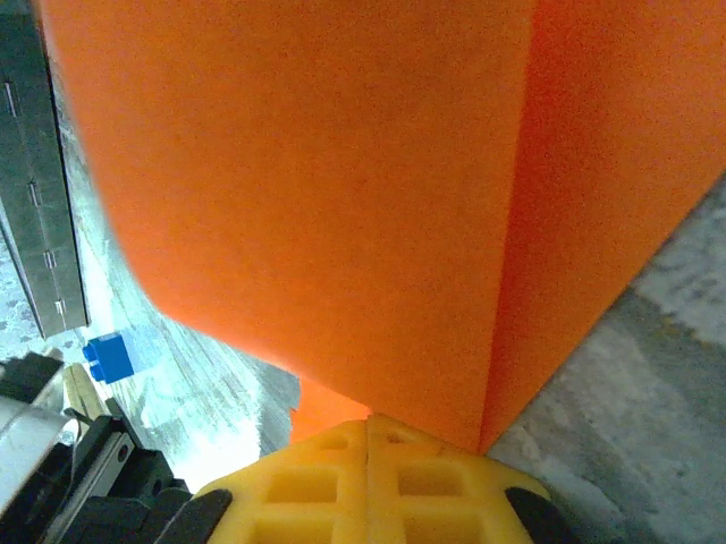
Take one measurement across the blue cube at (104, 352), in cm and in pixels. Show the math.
Physical size ≈ 3.6 cm
Edge pixels: (99, 336), (115, 381)
Apparent size = sqrt((115 - 99)^2 + (381 - 336)^2) = 48 px
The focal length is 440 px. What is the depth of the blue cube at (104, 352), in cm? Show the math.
Distance = focal length * physical size / apparent size = 440 * 3.6 / 48 = 33.0 cm
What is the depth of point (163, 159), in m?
0.129
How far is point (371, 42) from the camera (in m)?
0.064
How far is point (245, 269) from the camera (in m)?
0.112
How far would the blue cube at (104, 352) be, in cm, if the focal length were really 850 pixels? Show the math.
Distance = focal length * physical size / apparent size = 850 * 3.6 / 48 = 63.8 cm
